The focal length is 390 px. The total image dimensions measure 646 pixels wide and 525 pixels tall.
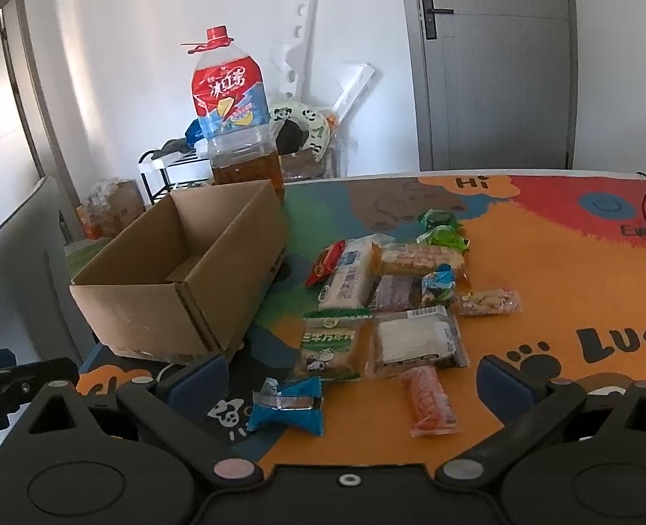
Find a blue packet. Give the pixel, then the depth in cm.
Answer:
(287, 404), 27.6 cm

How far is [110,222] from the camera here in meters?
2.427

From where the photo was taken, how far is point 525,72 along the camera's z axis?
160.1cm

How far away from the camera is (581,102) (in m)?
1.524

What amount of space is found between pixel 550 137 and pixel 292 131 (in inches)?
53.18

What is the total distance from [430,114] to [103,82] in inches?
81.67

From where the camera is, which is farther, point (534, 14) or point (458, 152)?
point (458, 152)

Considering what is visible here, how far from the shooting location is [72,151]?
7.704 ft

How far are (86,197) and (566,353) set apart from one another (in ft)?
10.059

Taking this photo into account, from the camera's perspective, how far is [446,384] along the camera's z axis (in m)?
0.288

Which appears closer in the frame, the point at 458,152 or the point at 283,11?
the point at 283,11

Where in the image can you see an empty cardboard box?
(151, 308)

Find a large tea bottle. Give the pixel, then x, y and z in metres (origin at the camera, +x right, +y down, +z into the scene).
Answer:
[235,123], at (-0.129, -0.201, 0.532)

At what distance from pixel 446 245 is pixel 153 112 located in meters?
2.315

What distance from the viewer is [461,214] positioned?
19.86 inches

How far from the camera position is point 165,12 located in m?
1.766

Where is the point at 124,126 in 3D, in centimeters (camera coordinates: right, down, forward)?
(-133.6, -90.2, 225.3)

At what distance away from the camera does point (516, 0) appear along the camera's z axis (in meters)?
1.400

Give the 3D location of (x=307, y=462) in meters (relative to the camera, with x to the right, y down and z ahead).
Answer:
(-0.013, 0.143, 0.255)

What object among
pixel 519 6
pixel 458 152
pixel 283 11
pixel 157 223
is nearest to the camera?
pixel 157 223

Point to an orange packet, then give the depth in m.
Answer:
[429,401], 0.254 m
